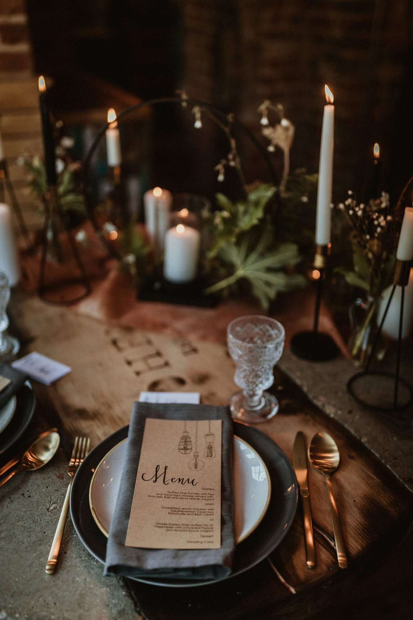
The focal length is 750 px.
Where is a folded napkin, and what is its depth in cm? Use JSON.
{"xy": [126, 493], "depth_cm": 93.3}
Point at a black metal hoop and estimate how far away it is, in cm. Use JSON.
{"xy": [157, 102], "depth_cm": 128.8}
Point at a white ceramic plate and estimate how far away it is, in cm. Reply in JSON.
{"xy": [243, 487], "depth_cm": 95.4}
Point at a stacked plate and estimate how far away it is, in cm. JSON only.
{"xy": [251, 498], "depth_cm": 93.5}
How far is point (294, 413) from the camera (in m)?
1.136
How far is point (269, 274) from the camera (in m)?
1.390
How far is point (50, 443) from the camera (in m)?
1.059
